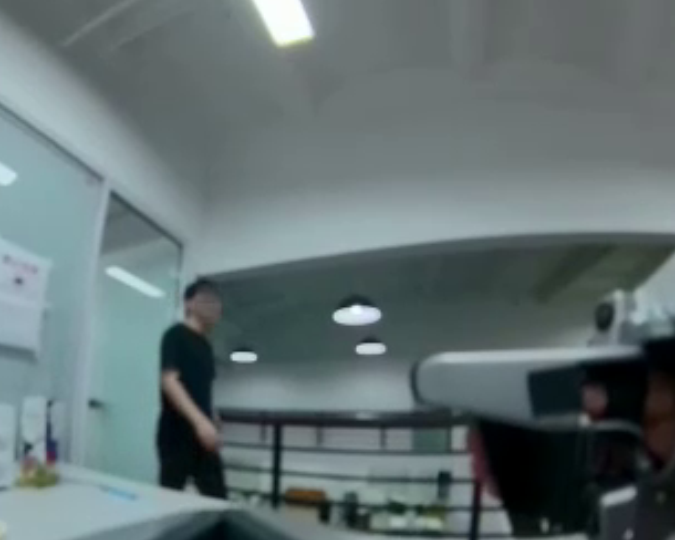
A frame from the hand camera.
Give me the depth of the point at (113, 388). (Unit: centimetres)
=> Roughly 196.7 cm from the viewpoint.
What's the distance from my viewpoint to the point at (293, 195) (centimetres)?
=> About 268.5 cm from the camera.
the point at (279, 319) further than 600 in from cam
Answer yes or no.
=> no
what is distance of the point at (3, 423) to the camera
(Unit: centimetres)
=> 52.4 cm, roughly.
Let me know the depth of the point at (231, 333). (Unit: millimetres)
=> That's 6488 mm.
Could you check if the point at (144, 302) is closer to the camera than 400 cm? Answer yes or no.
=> yes
